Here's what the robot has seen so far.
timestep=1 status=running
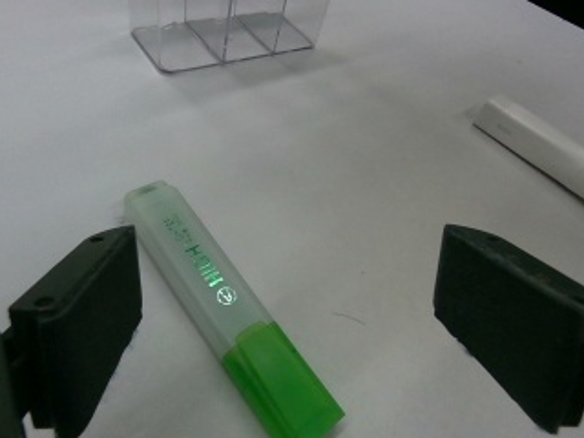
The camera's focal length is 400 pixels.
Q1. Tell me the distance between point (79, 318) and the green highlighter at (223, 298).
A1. 8.3 cm

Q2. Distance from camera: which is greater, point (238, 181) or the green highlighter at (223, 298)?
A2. Point (238, 181)

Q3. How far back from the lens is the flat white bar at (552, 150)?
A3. 25.6 cm

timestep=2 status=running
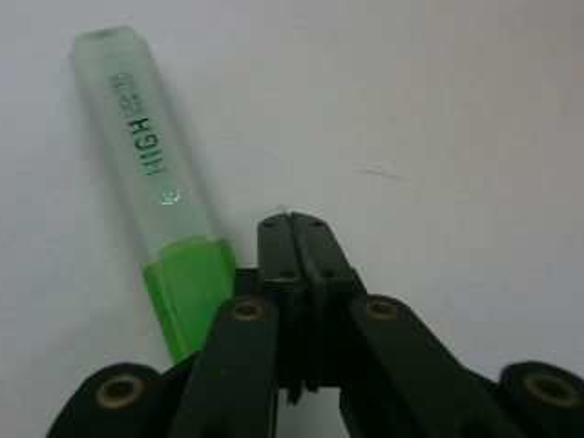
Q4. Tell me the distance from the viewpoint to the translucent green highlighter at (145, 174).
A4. 11.1 cm

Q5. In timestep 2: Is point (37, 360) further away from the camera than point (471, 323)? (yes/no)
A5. No

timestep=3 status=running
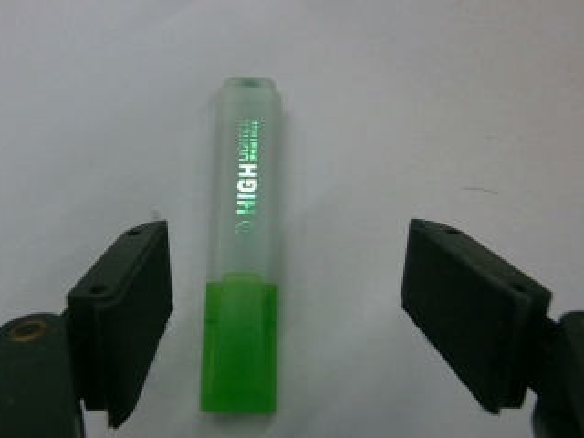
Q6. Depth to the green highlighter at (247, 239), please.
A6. 14.0 cm

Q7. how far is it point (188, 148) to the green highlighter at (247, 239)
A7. 4.7 cm

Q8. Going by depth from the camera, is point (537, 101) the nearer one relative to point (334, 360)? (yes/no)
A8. No

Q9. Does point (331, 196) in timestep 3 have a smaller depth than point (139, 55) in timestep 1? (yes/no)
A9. Yes

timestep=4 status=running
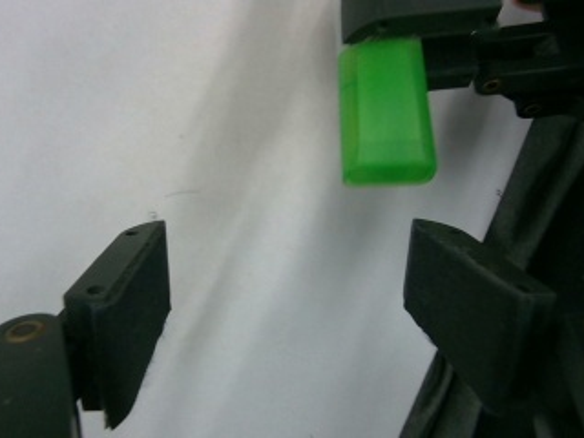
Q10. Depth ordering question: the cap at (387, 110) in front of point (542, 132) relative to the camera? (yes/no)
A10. Yes

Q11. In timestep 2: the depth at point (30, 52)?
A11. 12.9 cm

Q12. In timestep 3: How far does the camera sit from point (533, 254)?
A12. 15.5 cm

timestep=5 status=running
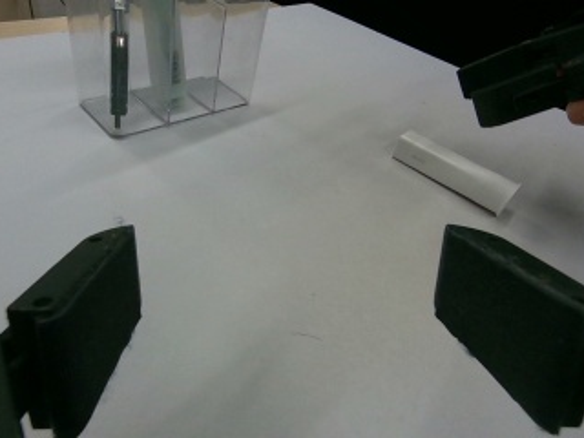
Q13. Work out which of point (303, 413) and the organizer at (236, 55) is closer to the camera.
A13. Point (303, 413)

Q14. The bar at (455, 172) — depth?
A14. 29.8 cm

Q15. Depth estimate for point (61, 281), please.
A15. 6.8 cm

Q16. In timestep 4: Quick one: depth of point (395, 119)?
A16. 11.1 cm

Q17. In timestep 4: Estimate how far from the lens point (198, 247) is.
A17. 16.5 cm

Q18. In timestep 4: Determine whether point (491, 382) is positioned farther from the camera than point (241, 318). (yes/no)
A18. No

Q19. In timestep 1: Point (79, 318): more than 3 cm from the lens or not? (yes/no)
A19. Yes

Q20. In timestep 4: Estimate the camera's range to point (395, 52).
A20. 11.5 cm

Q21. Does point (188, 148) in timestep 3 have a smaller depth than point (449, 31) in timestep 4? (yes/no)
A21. No

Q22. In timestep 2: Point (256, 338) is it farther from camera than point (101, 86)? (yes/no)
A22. No

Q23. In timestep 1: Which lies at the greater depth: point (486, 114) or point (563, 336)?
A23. Point (486, 114)

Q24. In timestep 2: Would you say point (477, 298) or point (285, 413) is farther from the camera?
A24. Point (477, 298)

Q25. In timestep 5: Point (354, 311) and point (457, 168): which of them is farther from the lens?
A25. Point (457, 168)

